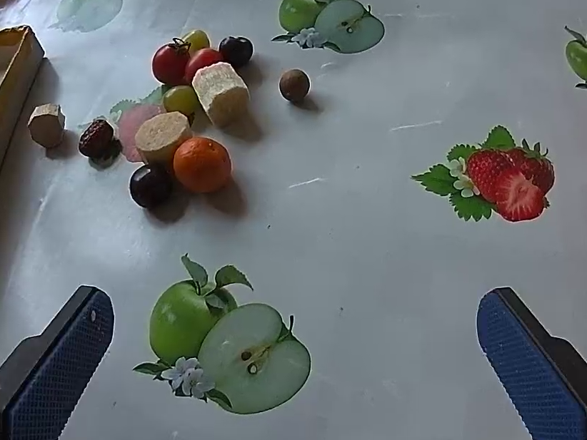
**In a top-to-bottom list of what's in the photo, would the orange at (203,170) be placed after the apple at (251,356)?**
no

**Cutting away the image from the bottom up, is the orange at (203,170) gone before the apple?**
no

